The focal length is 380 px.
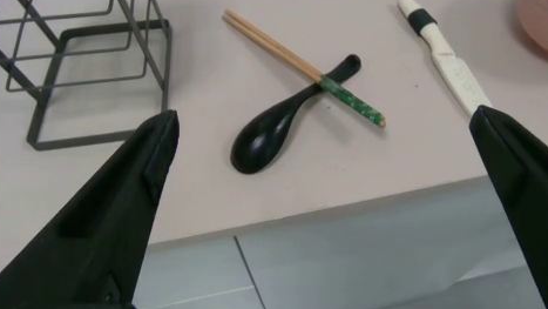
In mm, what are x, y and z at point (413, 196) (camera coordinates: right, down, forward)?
(110, 33, 295)

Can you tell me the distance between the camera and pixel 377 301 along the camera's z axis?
2.442 feet

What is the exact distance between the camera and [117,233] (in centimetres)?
8.7

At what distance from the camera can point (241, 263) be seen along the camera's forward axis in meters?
0.392

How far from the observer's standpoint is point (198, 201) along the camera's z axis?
0.301 m

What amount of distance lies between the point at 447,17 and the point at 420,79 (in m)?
0.112

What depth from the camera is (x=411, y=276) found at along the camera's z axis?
61.2cm

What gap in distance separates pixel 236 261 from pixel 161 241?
0.377ft

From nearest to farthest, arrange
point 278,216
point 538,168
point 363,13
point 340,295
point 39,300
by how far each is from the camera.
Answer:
1. point 39,300
2. point 538,168
3. point 278,216
4. point 363,13
5. point 340,295

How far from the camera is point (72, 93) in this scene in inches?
14.96

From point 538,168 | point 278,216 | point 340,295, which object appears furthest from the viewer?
point 340,295

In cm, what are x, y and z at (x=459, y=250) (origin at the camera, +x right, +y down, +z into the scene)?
(26.8, 13.9, 53.8)

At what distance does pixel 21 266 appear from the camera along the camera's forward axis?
0.076m

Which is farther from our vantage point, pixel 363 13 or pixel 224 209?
pixel 363 13

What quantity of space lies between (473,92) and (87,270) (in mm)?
349

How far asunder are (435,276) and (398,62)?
45.7 centimetres

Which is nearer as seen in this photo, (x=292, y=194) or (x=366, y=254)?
(x=292, y=194)

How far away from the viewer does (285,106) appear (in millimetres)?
315

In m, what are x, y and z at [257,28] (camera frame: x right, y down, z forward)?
(-0.017, -0.134, 0.405)

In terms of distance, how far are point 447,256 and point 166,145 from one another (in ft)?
1.802

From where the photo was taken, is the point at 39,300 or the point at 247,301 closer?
the point at 39,300

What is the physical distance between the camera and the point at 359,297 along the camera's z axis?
66.8cm
